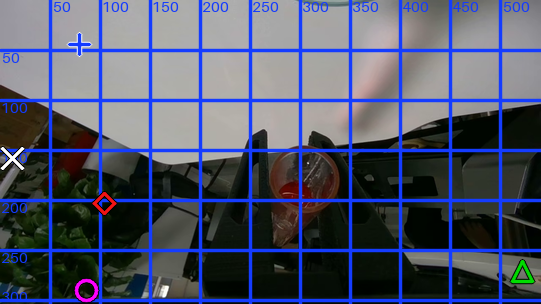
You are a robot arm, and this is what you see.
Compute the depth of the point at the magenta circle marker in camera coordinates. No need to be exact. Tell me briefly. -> About 1.8 metres.
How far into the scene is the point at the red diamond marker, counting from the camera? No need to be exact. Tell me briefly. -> Somewhere near 1.9 metres.
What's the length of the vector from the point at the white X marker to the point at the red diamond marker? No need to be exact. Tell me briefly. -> About 0.8 metres apart.
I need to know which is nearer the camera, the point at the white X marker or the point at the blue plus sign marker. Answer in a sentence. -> That's the point at the blue plus sign marker.
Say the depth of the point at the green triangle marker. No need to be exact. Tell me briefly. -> 0.6 metres from the camera.
